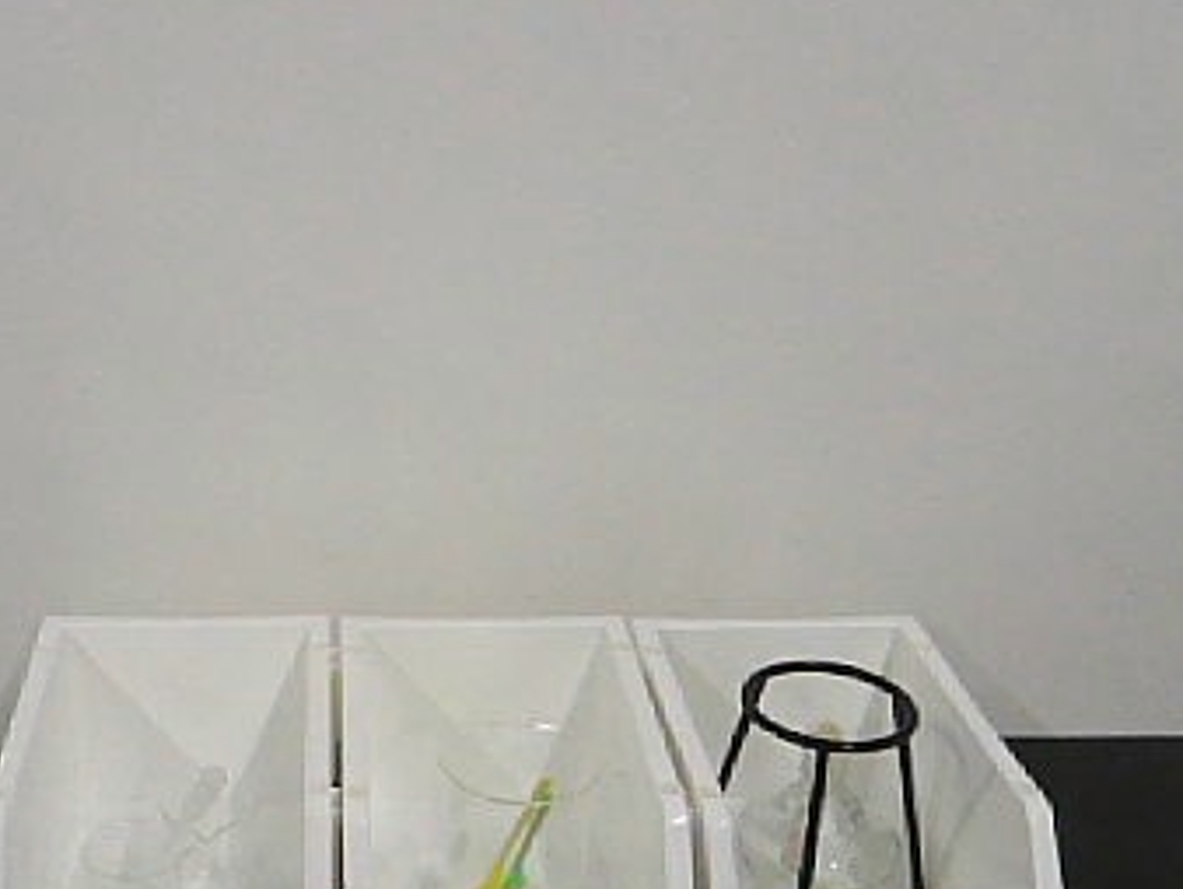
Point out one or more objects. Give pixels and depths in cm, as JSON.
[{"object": "black wire tripod stand", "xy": [754, 722], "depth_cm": 92.5}, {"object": "glass beaker in middle bin", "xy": [502, 799], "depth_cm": 93.8}, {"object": "glass flask in right bin", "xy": [848, 834], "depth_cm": 84.8}, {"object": "glassware in left bin", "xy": [138, 880], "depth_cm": 87.8}, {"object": "yellow green dropper", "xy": [505, 883], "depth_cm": 85.6}]
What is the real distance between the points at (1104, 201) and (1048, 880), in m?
0.38
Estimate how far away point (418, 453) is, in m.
0.95
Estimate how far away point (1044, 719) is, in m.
1.04
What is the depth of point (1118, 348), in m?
0.94
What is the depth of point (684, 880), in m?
0.75
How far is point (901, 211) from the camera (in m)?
0.91
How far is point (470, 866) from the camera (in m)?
0.90
